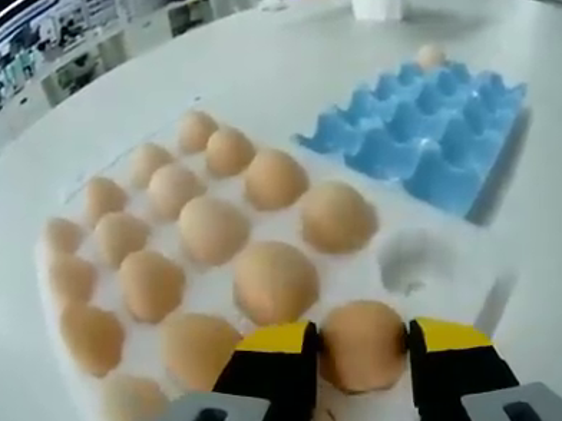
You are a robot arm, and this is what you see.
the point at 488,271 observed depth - 12.9 cm.
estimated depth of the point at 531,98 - 27.0 cm.
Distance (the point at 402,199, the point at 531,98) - 29.4 cm.
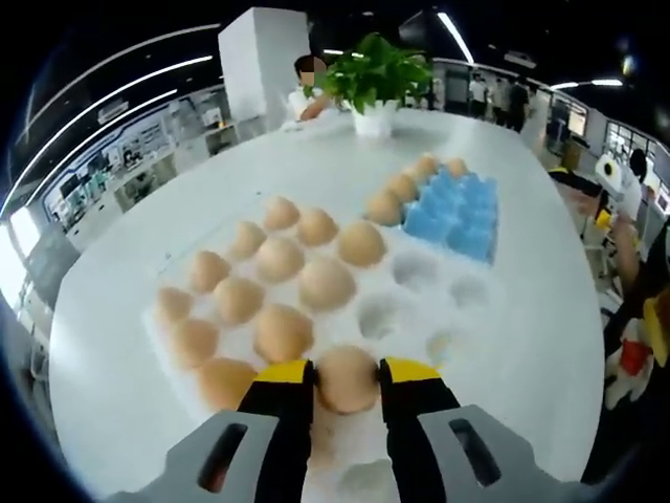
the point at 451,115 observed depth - 121.9 cm.
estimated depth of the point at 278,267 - 17.4 cm.
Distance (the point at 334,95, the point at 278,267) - 63.4 cm.
